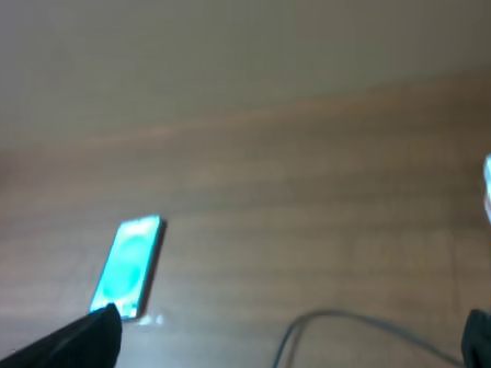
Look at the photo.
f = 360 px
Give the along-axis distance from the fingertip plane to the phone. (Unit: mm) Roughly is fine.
307 millimeters.
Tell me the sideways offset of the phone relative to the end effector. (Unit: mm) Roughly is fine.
Looks like 204 millimeters left.
